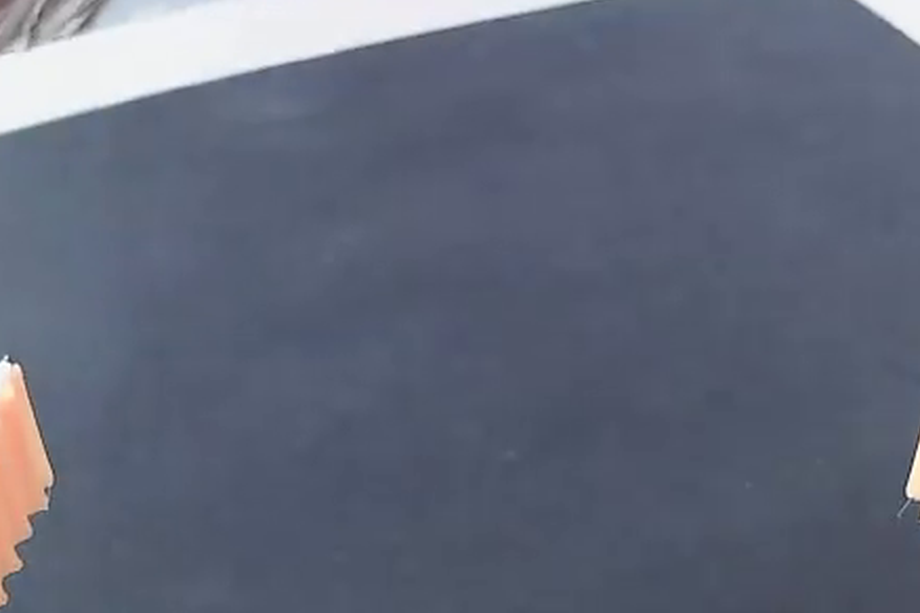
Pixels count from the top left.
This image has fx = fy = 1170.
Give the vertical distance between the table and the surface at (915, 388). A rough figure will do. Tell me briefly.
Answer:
Measured up from the table, the surface at (915, 388) is at 0 centimeters.
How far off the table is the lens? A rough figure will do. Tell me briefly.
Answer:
The camera is 43 centimeters above the table.
